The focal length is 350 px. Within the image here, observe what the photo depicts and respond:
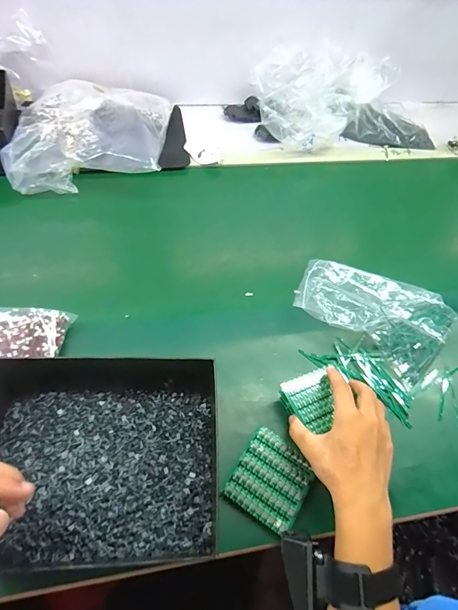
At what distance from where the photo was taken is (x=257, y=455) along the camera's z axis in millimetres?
412

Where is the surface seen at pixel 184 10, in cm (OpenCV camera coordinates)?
(-10.5, -69.5, 83.2)

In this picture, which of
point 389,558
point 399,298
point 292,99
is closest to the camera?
point 389,558

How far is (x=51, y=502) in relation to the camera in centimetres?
33.5

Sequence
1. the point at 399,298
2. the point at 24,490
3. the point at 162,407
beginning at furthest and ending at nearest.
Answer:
the point at 399,298 > the point at 162,407 > the point at 24,490

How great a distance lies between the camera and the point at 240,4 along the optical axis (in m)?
0.836

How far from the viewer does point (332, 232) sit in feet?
3.125

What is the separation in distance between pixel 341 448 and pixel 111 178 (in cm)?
68.0

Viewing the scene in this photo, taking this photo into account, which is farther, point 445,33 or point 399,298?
point 445,33

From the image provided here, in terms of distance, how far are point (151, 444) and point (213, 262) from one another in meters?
0.586

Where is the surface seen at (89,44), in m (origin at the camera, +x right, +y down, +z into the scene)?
(-0.332, -0.623, 0.844)

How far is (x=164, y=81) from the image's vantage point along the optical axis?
953 mm

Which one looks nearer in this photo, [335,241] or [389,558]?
[389,558]

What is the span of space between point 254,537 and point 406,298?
39.6cm

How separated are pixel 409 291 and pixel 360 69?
2.186ft

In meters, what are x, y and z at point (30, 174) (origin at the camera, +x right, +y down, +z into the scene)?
(-0.373, -0.246, 0.662)

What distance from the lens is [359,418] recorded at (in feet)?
1.195

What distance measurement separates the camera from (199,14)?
0.846 meters

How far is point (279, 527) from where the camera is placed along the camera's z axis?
370 millimetres

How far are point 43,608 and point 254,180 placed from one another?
2.834 ft

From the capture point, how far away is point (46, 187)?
2.246 ft

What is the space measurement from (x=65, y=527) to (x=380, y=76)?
111.0 centimetres

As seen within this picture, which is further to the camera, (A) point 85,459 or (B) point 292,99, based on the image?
(B) point 292,99
